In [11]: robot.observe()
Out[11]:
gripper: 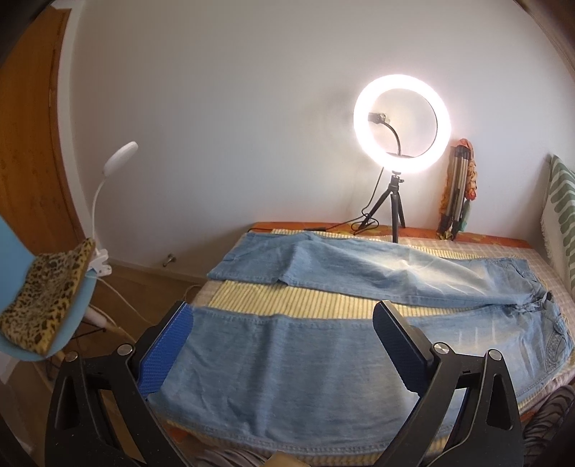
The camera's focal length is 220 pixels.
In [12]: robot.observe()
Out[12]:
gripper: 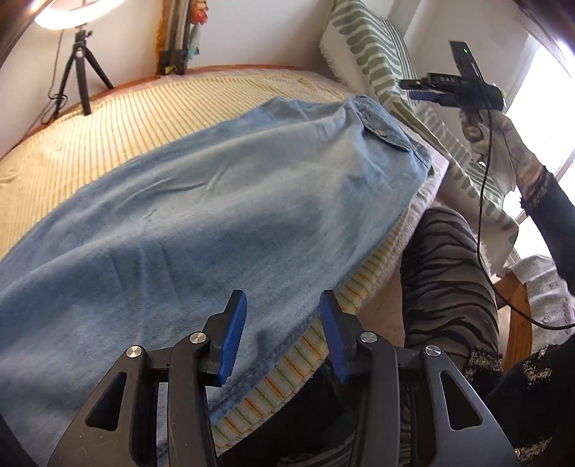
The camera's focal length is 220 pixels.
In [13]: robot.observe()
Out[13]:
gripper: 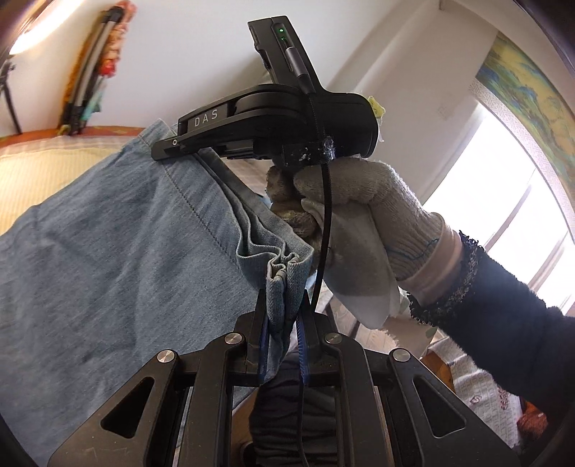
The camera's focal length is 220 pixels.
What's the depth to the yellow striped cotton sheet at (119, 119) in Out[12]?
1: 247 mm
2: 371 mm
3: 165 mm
1
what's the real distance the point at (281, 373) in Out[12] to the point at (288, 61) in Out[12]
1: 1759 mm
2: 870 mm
2
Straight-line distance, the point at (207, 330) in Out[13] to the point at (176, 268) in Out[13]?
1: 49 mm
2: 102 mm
1
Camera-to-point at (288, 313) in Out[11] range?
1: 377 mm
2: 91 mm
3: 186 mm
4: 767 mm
1
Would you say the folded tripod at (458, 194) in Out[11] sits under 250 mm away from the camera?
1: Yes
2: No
2
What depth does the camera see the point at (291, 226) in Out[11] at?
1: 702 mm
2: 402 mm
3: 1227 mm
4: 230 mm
1
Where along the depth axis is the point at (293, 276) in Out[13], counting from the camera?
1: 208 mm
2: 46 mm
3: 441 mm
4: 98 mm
4
